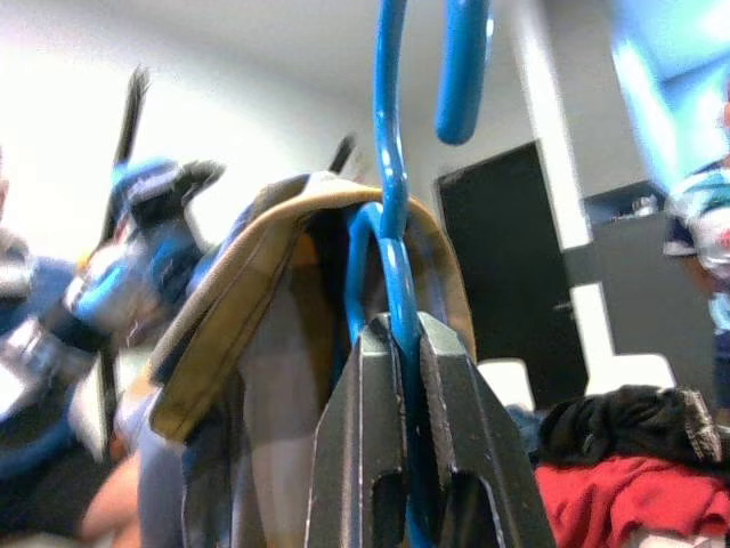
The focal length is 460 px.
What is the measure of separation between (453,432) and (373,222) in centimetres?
5.7

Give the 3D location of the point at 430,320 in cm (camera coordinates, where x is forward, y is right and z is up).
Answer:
(9.6, 1.4, -1.1)

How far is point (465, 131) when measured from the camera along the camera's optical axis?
9.3cm

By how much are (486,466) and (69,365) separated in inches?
16.91

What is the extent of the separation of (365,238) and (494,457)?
0.231 feet

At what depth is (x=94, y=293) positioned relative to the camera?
14.39 inches

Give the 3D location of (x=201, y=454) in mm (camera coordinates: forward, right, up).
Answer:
(154, -55, -62)

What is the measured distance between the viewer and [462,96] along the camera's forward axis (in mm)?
83

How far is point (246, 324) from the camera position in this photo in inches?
6.09

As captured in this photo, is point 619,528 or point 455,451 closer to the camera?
point 455,451

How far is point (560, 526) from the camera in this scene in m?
0.545

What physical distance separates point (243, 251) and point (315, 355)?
0.143 ft

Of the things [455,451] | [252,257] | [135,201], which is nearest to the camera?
[455,451]

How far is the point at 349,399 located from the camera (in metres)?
0.076

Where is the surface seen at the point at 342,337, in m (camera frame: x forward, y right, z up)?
(0.161, -0.008, -0.024)

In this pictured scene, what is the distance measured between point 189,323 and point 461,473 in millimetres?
109

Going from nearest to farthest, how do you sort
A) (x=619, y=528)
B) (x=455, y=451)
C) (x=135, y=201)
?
1. (x=455, y=451)
2. (x=135, y=201)
3. (x=619, y=528)

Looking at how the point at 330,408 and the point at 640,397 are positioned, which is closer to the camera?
the point at 330,408

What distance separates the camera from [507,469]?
6.6 cm

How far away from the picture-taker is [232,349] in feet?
0.488

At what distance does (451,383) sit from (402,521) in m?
0.022

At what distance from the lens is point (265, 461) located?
15.3 centimetres

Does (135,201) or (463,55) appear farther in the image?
(135,201)
